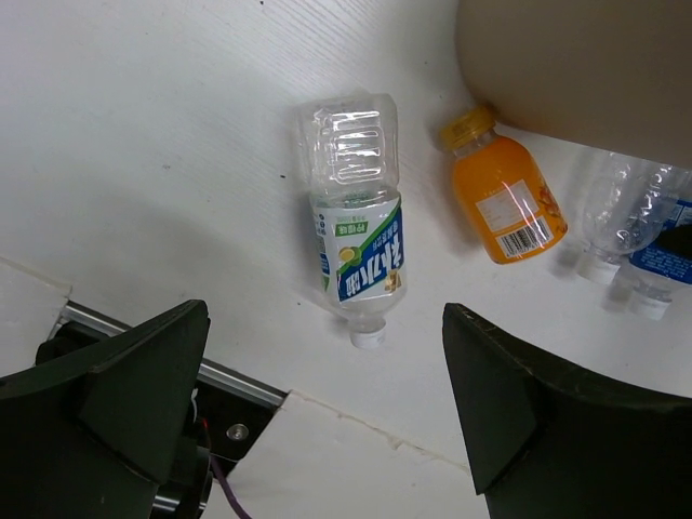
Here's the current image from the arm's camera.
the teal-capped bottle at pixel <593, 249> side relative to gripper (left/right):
can't see any teal-capped bottle
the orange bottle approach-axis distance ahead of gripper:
153mm
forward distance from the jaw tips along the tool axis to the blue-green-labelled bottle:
120mm
